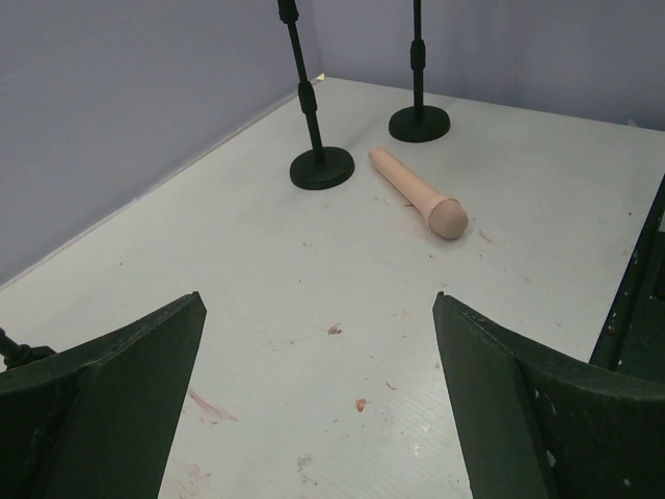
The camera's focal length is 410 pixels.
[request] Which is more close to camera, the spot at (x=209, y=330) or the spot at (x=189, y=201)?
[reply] the spot at (x=209, y=330)
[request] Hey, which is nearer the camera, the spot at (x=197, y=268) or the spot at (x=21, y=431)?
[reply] the spot at (x=21, y=431)
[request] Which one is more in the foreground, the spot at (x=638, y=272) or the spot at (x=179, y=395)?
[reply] the spot at (x=179, y=395)
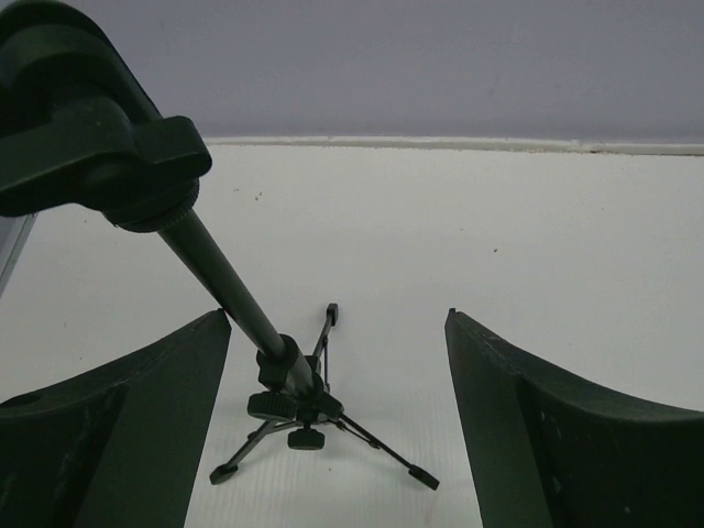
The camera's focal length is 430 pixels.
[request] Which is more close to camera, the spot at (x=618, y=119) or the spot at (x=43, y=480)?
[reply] the spot at (x=43, y=480)
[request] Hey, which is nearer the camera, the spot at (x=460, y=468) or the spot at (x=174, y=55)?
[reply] the spot at (x=460, y=468)
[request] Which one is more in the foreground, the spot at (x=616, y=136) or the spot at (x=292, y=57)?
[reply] the spot at (x=292, y=57)
